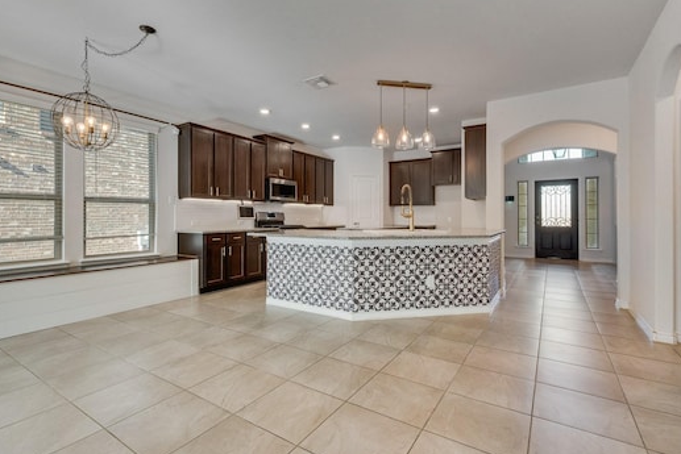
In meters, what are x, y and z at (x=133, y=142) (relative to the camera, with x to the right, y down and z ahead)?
(-2.88, -1.18, 4.43)

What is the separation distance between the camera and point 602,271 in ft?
21.3

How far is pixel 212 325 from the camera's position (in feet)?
11.1

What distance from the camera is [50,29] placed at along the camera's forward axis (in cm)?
266

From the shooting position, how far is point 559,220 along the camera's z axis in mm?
8316

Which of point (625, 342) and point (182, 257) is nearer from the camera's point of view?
point (625, 342)

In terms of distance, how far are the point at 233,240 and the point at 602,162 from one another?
827cm

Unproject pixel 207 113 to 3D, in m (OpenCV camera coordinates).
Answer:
(-2.10, -1.79, 5.04)

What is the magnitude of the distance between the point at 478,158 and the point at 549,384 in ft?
12.2

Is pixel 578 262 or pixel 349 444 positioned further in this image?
pixel 578 262

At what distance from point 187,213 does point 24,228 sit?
6.40 feet

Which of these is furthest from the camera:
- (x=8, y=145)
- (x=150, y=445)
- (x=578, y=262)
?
(x=578, y=262)

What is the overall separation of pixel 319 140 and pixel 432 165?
2.60 m

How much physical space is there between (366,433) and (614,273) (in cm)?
673

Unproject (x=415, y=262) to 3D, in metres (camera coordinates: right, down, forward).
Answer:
(0.80, 0.37, 3.61)

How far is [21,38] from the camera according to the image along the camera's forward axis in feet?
9.23

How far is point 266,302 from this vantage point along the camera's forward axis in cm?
420

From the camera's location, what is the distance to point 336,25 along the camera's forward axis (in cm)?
269

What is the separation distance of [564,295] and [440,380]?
3322 millimetres

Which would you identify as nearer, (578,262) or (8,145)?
(8,145)

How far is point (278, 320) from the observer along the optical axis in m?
3.52

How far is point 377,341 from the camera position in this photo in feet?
9.63

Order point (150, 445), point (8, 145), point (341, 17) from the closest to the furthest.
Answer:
point (150, 445), point (341, 17), point (8, 145)
